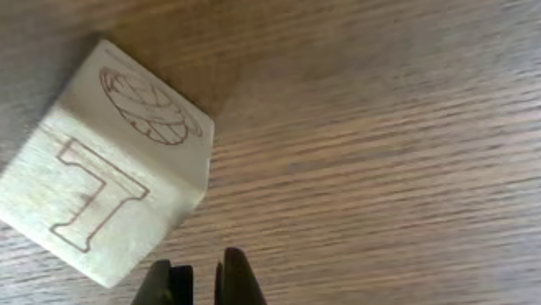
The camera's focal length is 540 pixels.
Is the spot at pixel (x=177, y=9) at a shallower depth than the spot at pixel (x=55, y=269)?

Yes

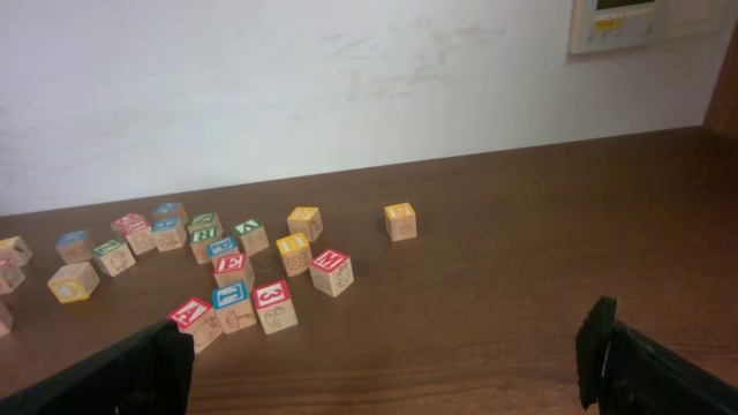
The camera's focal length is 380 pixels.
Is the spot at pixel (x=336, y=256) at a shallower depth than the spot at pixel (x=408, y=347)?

No

